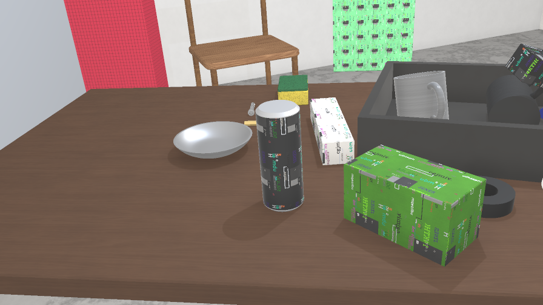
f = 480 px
the can at (280, 154) vs the box at (331, 132), which is further away
The farther one is the box.
Quick one: pixel (405, 153) or the mug at (422, 95), which is farther out from the camera?
The more distant is the mug at (422, 95).
Is pixel (67, 189) in excess of 400 mm from the lens?
Yep.
